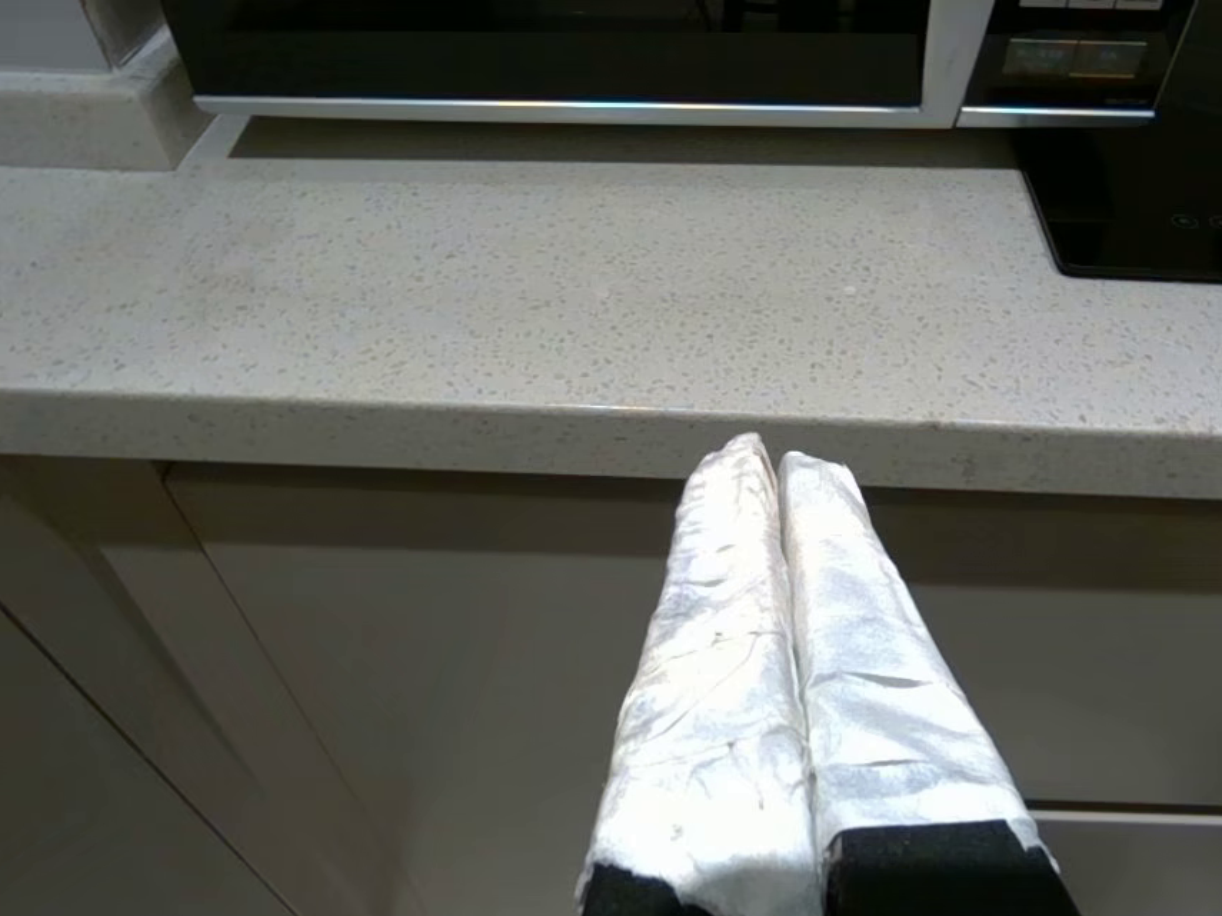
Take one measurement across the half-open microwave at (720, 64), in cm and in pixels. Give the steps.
Physical size ≈ 48.0 cm
Edges: (186, 64), (1171, 64)
Size in pixels = 1171 - 186 = 985 px
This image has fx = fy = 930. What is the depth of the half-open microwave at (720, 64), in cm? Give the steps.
Depth = focal length * physical size / size in pixels = 930 * 48.0 / 985 = 45.3 cm
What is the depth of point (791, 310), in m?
0.403
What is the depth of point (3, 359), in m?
0.391
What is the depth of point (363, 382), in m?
0.378
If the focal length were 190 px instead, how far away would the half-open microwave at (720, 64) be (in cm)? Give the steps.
Depth = focal length * physical size / size in pixels = 190 * 48.0 / 985 = 9.3 cm
